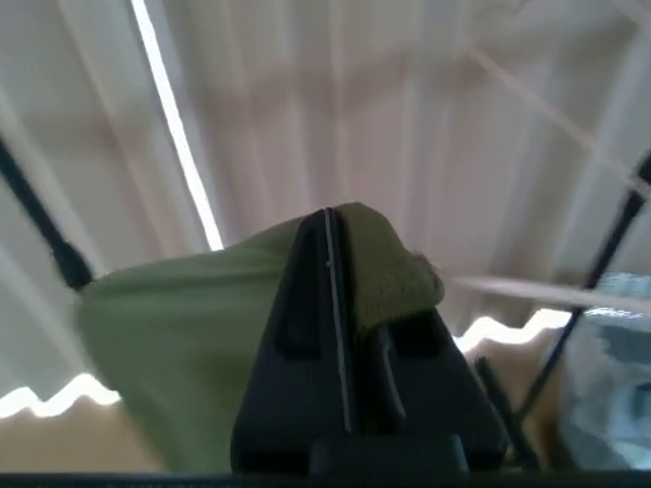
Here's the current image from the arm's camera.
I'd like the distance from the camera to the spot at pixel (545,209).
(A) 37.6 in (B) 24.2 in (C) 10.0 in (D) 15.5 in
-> A
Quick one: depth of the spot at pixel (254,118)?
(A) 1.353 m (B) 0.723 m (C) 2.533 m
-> B
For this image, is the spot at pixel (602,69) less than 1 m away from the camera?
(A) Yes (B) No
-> A
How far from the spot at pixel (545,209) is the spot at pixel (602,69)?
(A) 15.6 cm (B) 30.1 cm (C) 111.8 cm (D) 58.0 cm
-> B
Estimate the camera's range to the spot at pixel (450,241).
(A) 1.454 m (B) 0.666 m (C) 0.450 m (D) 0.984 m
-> D
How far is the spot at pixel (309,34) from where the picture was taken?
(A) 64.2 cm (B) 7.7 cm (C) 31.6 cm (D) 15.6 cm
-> A
